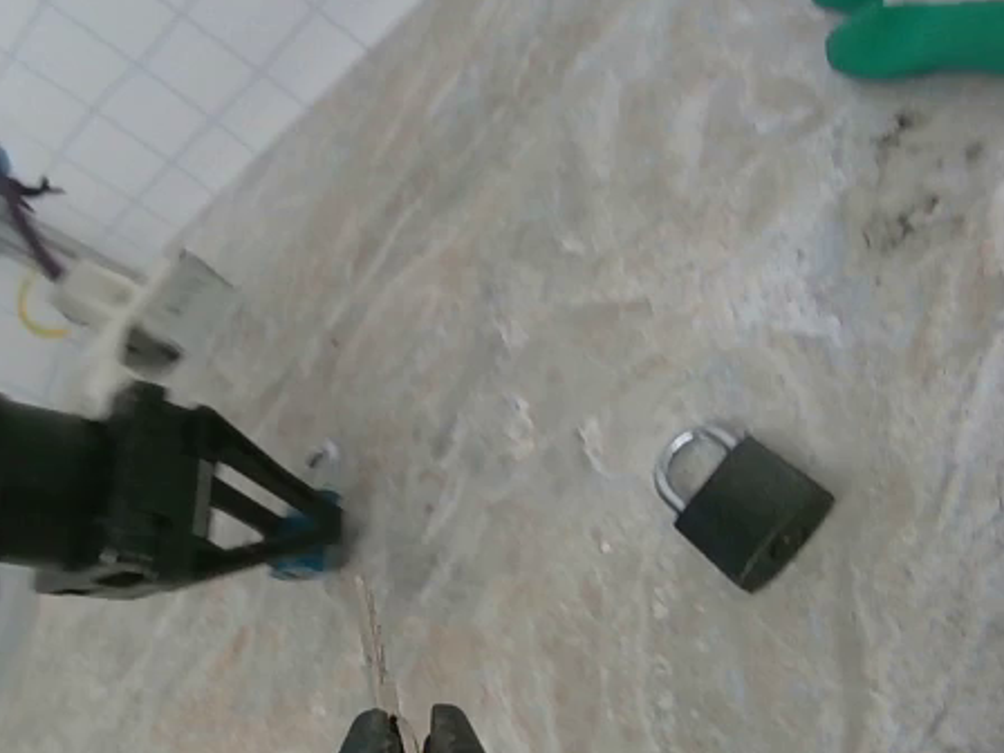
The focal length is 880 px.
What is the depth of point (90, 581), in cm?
31.1
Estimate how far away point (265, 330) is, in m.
0.55
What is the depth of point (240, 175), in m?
0.74
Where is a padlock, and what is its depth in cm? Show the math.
Position in the image: (756, 509)
Opposite edges: (695, 544), (772, 451)
Size in pixels = √((772 - 695)² + (544 - 451)²) = 121 px
True size ≈ 3.1 cm
Depth = focal length × true size / size in pixels = 880 × 3.1 / 121 = 22.5 cm
